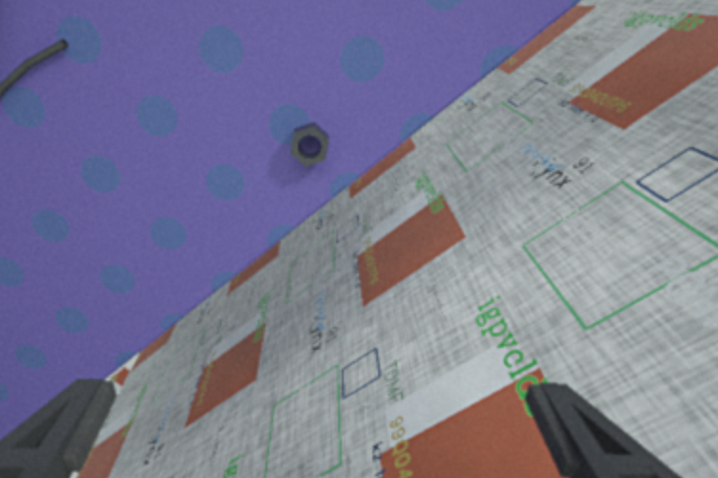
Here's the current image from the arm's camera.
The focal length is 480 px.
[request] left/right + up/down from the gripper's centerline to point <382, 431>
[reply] 5.5 cm right and 28.1 cm down
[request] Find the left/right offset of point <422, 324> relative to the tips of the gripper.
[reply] 10.3 cm right
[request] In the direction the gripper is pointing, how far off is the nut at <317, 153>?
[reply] 14.0 cm
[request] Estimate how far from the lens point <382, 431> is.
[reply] 41.3 cm
